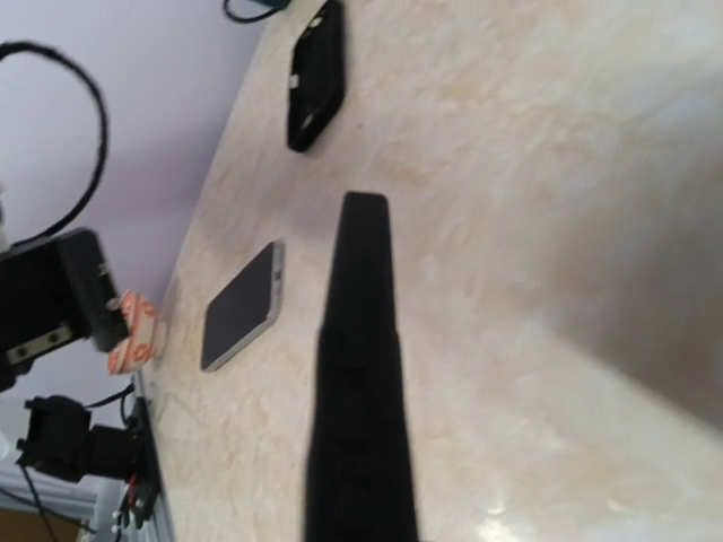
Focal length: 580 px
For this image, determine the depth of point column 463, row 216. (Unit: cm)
26.9 cm.
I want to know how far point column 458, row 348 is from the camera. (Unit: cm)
24.6 cm.
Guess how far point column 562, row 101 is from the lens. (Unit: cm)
23.0 cm.
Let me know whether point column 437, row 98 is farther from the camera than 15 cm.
Yes.
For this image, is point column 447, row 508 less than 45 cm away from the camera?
Yes.
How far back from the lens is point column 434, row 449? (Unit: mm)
241 mm.
